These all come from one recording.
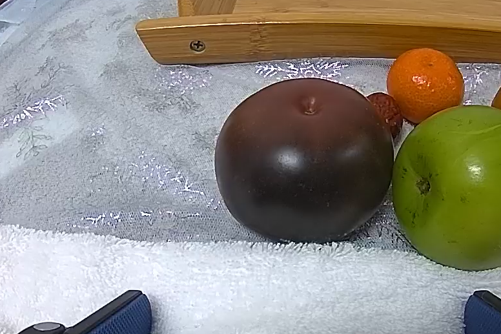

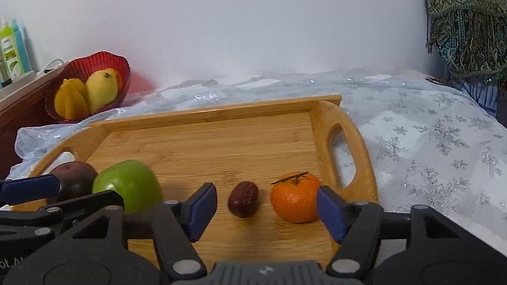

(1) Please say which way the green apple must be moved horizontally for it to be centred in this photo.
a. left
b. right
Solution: b. right
